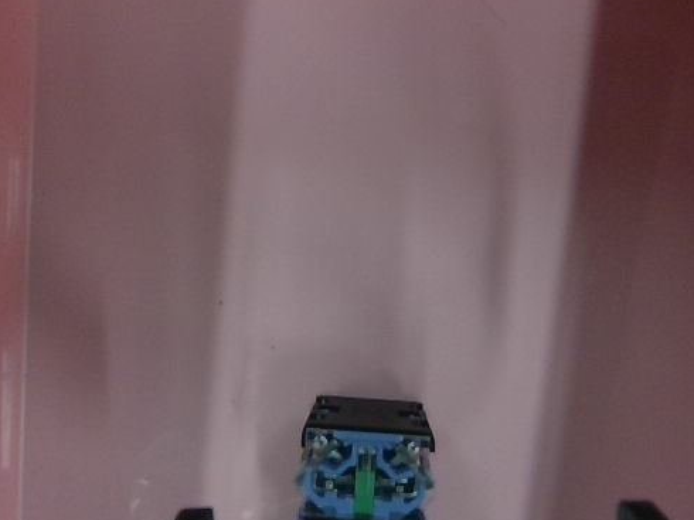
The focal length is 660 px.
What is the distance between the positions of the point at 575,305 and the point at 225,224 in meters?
0.105

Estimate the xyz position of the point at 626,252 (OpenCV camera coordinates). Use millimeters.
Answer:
(81, -2, 189)

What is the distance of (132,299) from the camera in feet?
0.640

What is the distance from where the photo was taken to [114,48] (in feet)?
0.615

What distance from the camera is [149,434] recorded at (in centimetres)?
19.9

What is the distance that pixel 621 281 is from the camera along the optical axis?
7.49 inches

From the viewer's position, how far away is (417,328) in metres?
0.194

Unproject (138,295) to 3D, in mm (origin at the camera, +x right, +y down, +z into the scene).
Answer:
(-61, 10, 195)

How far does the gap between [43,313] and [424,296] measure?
0.370 ft

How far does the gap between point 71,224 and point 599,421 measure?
0.167 m

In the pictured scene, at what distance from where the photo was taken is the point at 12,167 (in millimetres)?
189

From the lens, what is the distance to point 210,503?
0.201 metres

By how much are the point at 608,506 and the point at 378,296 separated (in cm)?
9.6

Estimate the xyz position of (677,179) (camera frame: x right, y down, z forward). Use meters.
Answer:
(0.094, -0.023, 0.186)

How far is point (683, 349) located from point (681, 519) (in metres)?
0.054

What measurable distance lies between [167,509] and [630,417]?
0.473 feet

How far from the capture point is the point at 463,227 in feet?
0.624

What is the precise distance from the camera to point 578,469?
197 millimetres

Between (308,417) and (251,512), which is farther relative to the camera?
(251,512)
